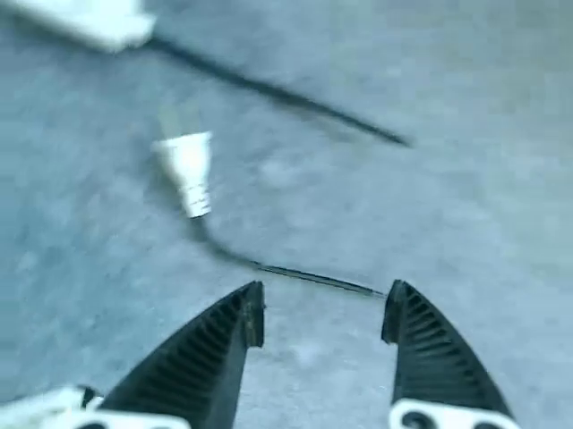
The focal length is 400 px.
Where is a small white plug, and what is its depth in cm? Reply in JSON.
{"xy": [183, 155], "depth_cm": 19.5}
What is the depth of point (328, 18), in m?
0.20
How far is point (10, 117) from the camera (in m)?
0.18
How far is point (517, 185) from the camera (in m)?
0.24
